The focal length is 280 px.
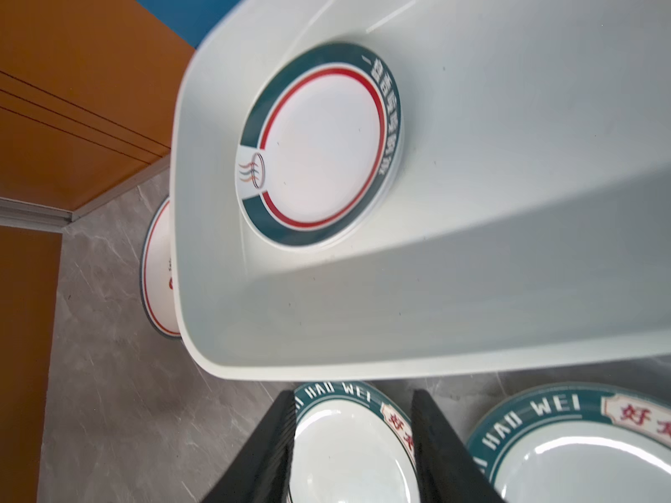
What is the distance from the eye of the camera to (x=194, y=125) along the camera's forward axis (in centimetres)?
31.9

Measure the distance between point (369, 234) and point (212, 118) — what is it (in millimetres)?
226

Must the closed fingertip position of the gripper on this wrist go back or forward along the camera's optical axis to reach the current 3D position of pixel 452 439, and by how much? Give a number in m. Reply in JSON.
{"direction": "back", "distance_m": 0.026}

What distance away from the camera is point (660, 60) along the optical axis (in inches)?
6.77

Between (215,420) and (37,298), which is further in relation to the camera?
(37,298)

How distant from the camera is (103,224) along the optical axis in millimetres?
576

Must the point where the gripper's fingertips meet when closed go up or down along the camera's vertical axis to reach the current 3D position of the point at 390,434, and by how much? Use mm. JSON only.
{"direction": "down", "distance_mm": 96}

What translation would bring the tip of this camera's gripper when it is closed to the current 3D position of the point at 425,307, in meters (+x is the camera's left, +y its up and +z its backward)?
(-0.072, 0.004, -0.144)

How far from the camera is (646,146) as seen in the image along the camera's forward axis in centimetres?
17.2

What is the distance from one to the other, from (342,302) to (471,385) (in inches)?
5.05

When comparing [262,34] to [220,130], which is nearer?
[262,34]

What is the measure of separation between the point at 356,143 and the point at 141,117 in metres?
0.369

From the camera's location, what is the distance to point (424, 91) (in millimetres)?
258

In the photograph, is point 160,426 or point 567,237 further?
point 160,426

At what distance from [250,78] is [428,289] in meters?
0.303

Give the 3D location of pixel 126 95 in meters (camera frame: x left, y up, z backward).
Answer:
(0.284, 0.201, -0.399)

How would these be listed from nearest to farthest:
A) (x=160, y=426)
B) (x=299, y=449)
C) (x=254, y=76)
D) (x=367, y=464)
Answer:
(x=367, y=464) → (x=299, y=449) → (x=254, y=76) → (x=160, y=426)

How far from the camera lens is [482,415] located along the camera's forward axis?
21.3 centimetres

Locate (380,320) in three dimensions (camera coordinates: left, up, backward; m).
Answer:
(-0.042, -0.059, -0.260)

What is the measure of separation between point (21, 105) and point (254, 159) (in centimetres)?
34.8

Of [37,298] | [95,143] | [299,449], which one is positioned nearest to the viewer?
[299,449]

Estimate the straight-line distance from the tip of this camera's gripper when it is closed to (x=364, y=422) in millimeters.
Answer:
185

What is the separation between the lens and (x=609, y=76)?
7.30 inches

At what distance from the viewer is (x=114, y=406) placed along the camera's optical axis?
477 millimetres

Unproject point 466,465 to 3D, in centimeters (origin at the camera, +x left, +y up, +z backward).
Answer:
(-3.0, -4.5, -6.3)

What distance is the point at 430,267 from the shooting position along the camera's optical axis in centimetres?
24.0

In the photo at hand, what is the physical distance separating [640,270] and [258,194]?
1.063 ft
